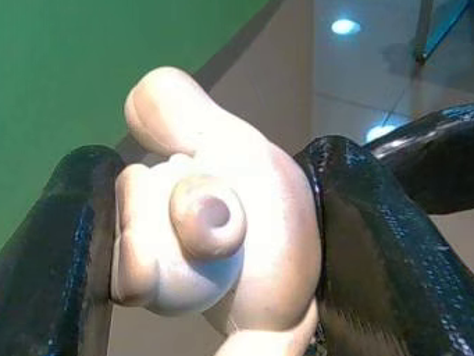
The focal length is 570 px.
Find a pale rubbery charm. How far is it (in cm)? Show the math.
Position in the image: (217, 223)
Edges: (114, 251), (318, 263)
Size in pixels = √((318 − 114)² + (263 − 251)²) = 204 px
Physical size ≈ 3.0 cm
Distance from the camera = focal length × physical size / size in pixels = 570 × 3.0 / 204 = 8.4 cm
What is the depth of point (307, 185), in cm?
9.0
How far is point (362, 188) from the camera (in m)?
0.080
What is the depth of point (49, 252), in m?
0.068
